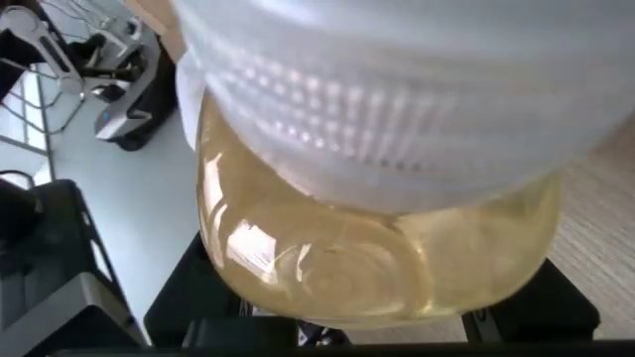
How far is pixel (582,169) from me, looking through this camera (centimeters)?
27.6 centimeters

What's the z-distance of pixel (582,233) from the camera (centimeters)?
25.9 centimeters

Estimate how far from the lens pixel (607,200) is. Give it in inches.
10.2 inches

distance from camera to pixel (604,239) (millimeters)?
251 millimeters

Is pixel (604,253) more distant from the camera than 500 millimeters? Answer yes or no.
No

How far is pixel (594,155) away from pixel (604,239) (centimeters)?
7.2 centimeters

